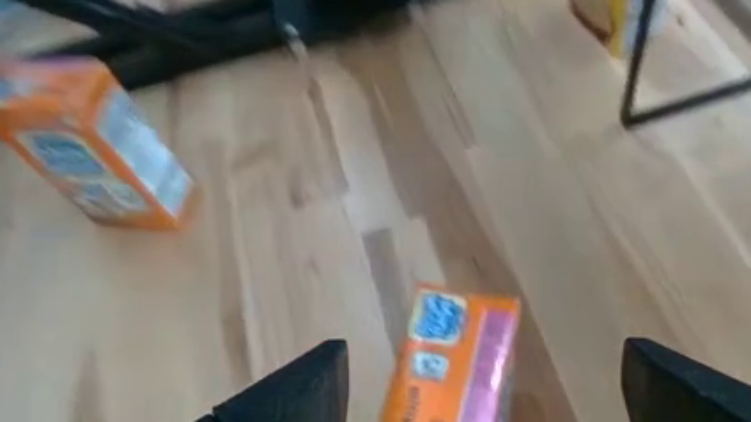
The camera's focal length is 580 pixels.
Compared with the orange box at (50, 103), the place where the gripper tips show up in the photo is lower.
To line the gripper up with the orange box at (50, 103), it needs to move 23 centimetres to the left.
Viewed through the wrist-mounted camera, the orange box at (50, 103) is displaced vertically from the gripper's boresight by 3 centimetres up.
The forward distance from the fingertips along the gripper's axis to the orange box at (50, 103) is 24 centimetres.
